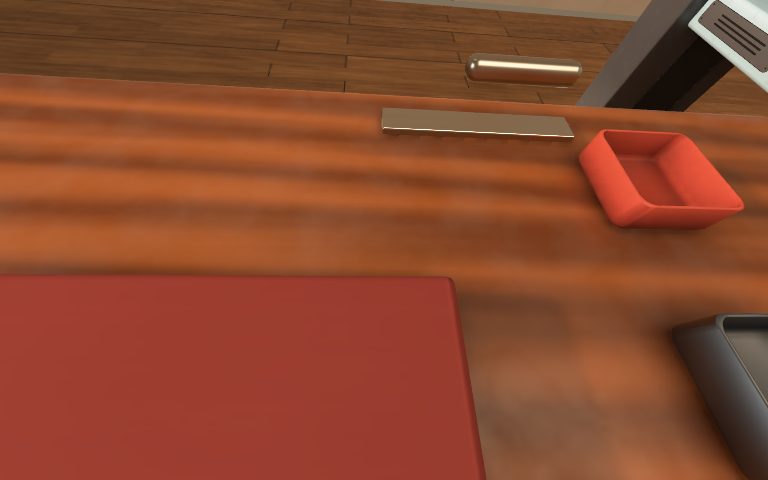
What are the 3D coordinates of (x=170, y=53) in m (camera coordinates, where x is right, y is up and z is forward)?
(-1.271, 1.110, 1.653)

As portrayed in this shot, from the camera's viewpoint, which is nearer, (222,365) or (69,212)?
(222,365)

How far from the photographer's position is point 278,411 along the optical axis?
5.04 inches

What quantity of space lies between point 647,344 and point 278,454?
9.38 inches

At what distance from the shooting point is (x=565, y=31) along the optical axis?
86.84 inches

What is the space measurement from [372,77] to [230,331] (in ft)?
6.09

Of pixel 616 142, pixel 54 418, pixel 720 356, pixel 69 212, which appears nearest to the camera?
pixel 54 418

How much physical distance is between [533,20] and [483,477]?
309.0cm

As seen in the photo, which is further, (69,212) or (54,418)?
(69,212)

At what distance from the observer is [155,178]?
22.9 cm

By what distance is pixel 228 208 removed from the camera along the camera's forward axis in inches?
8.67

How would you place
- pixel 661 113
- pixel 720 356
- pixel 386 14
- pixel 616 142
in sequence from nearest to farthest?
pixel 720 356, pixel 616 142, pixel 661 113, pixel 386 14

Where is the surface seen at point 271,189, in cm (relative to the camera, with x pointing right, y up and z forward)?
(-9.4, 4.2, 23.3)

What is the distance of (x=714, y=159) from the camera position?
0.975 ft

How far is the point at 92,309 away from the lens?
0.14 metres

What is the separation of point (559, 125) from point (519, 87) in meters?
1.81

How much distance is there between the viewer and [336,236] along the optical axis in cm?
21.5

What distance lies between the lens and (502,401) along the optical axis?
0.17 metres

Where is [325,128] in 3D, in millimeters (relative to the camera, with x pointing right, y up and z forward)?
(-58, 111, 275)

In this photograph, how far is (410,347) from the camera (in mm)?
147

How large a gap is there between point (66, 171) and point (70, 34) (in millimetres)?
2480

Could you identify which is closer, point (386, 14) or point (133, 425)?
point (133, 425)

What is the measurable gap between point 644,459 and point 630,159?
0.26 meters
